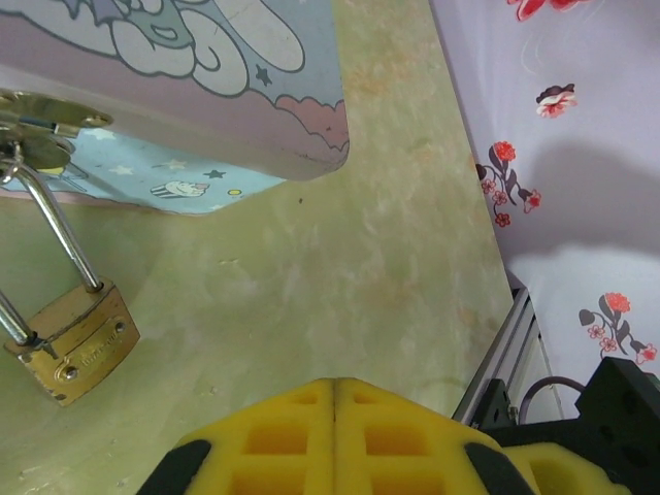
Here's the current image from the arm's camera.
Range to pixel <402, 368>? In metres, please. Reply in plain English. Answer: Roughly 0.280 meters from the viewpoint.
At what distance from the camera does pixel <620, 55> appear? In metres, please. Reply in plain English. Answer: The camera is 0.457 meters from pixel <620, 55>.
Kindly provide the distance between pixel <620, 55> and pixel <126, 452>. In metres, please. Reply in plain English. Answer: Straight line: 0.587 meters.
Camera-to-pixel <65, 314> range? In metres, please. Reply in plain English. Answer: Pixel <65, 314> sits about 0.111 meters away.
